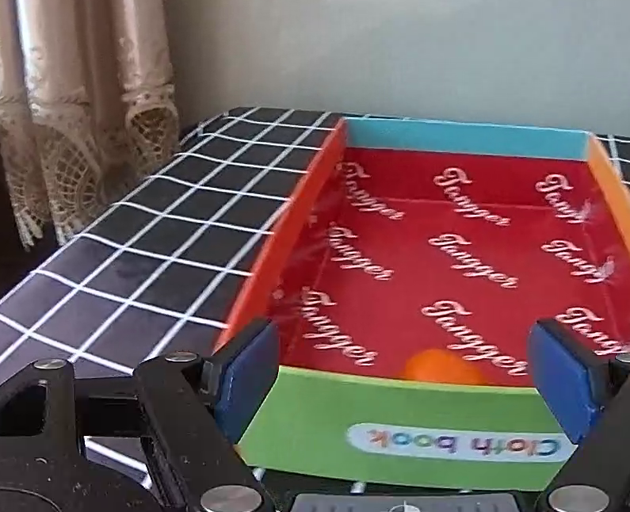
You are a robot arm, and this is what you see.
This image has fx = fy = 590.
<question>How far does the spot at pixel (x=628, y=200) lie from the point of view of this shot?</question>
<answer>10.5 in.</answer>
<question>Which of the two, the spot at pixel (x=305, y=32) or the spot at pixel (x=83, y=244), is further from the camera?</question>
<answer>The spot at pixel (x=305, y=32).</answer>
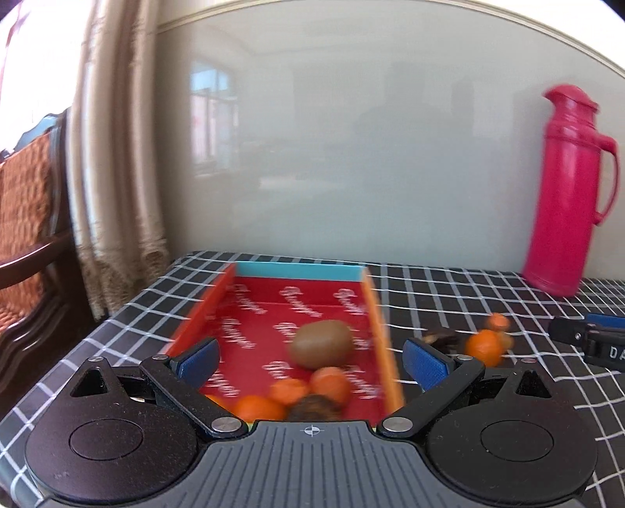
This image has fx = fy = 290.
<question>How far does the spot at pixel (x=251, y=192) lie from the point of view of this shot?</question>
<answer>21.9 in.</answer>
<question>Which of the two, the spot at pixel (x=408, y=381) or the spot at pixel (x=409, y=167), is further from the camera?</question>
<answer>The spot at pixel (x=409, y=167).</answer>
